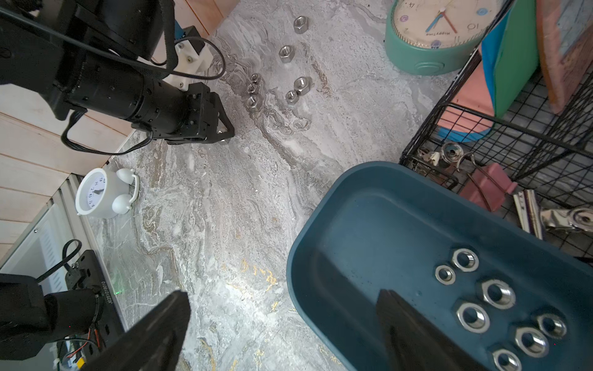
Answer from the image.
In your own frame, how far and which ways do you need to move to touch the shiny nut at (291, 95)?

right by 0.007 m; up by 0.055 m; forward by 0.303 m

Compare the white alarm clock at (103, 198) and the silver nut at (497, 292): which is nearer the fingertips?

the silver nut

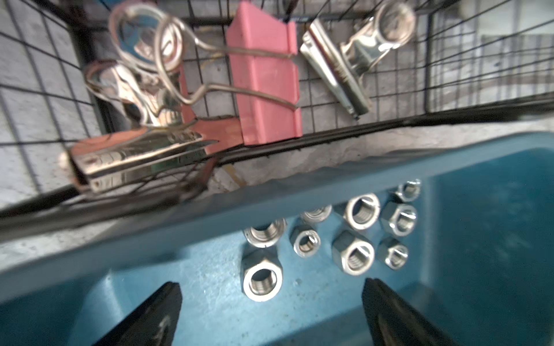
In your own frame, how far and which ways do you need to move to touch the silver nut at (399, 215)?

right by 0.088 m; up by 0.005 m; forward by 0.046 m

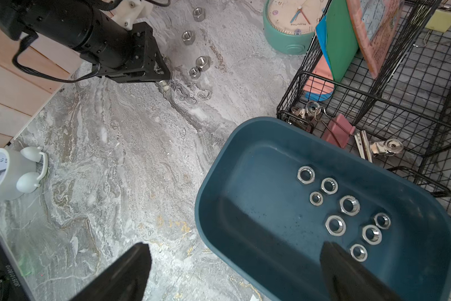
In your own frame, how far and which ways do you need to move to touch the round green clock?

right by 0.099 m; up by 0.146 m; forward by 0.338 m

